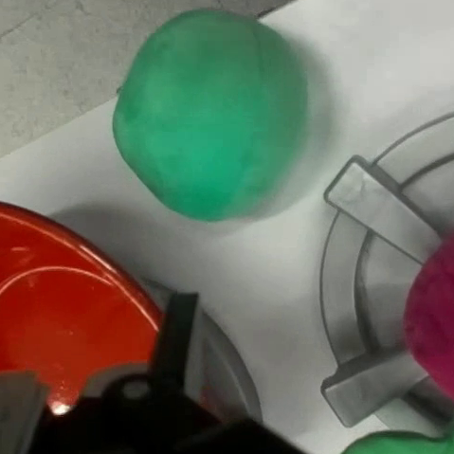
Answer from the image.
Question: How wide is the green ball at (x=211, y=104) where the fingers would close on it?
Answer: 58 millimeters

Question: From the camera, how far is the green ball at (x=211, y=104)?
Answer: 205 millimeters

